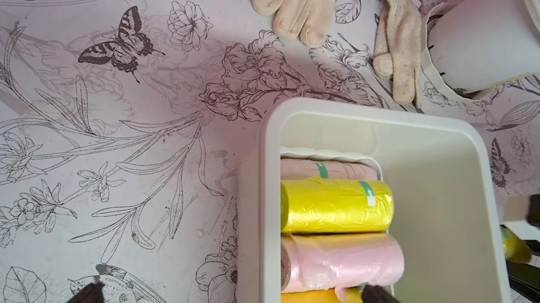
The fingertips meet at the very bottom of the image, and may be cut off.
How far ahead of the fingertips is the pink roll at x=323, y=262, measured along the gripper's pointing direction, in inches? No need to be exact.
Roughly 4 in.
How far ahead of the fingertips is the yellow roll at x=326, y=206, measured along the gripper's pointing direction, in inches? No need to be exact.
Roughly 5 in.
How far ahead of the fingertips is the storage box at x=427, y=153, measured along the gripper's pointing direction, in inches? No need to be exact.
Roughly 7 in.
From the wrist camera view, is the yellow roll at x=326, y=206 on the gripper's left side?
No
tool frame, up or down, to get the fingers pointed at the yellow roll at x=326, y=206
Move the gripper down.
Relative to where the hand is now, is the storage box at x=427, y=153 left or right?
For the storage box at x=427, y=153, it's right.
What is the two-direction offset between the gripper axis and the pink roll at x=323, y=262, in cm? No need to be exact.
Shift 8 cm right and 10 cm down.
